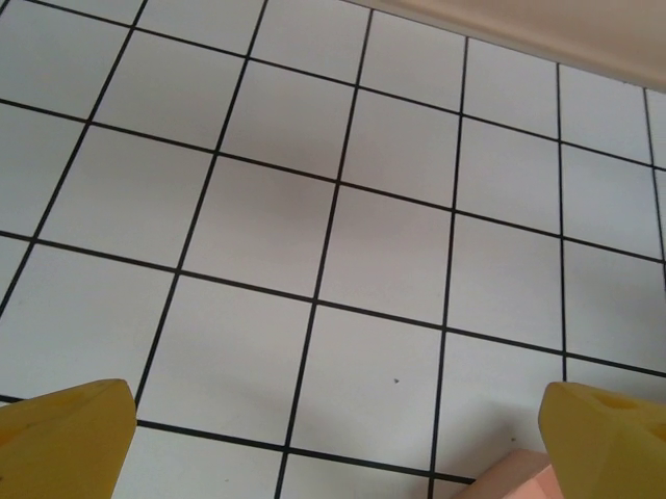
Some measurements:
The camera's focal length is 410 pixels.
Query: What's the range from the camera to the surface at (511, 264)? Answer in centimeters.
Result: Roughly 33.7 cm from the viewpoint.
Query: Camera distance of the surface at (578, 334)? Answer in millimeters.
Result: Roughly 327 mm.
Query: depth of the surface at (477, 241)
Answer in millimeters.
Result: 339 mm, roughly.
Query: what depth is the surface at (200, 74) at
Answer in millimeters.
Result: I'd say 347 mm.
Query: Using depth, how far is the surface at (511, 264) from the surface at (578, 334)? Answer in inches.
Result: Roughly 3.0 in in a straight line.
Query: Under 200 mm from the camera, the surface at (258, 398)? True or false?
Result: false
